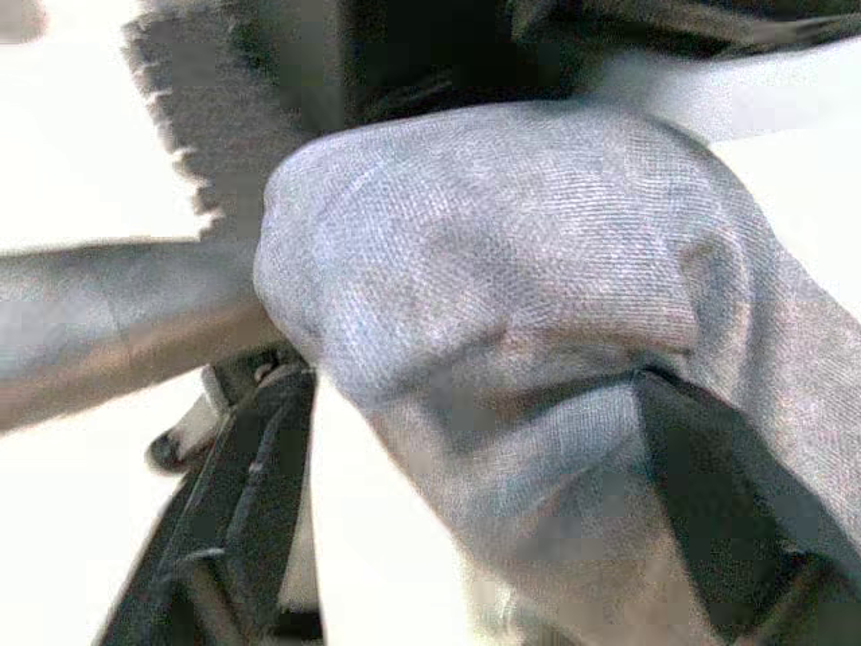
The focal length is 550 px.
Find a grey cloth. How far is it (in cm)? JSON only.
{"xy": [479, 265], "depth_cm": 8.7}
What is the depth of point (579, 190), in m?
0.10
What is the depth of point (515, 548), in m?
0.12
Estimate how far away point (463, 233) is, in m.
0.09
